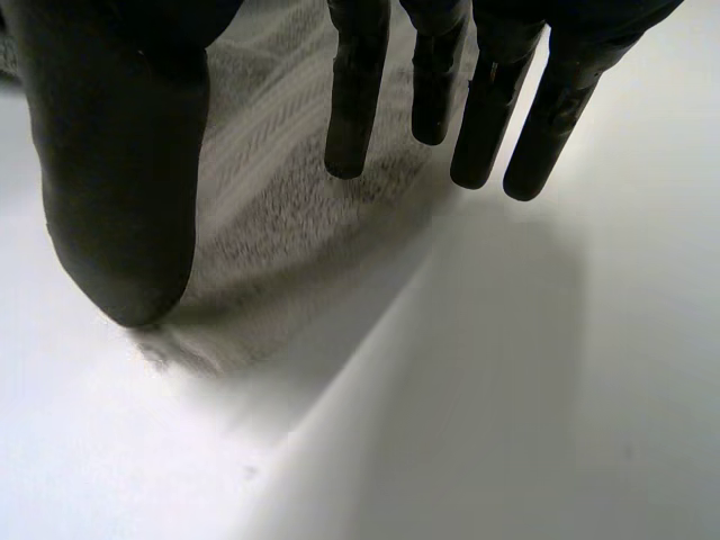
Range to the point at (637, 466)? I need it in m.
0.230
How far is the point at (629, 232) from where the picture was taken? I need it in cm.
29.5
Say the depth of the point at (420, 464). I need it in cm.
22.9
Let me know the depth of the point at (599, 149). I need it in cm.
33.3
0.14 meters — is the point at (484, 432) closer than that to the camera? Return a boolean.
False
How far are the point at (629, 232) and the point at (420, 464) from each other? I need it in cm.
20.6
